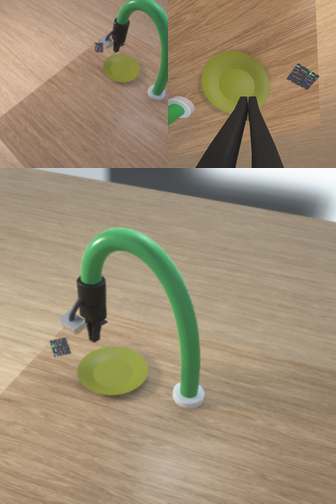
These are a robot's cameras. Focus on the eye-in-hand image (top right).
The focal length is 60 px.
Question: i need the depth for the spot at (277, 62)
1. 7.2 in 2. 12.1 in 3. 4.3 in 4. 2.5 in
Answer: 1.

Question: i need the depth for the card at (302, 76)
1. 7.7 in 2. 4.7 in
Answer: 1.

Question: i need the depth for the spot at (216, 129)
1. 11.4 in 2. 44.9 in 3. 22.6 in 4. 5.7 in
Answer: 1.

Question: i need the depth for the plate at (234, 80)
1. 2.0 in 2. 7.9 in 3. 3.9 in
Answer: 2.

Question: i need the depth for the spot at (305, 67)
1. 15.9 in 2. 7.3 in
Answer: 2.

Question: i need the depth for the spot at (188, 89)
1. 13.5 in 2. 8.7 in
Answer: 2.

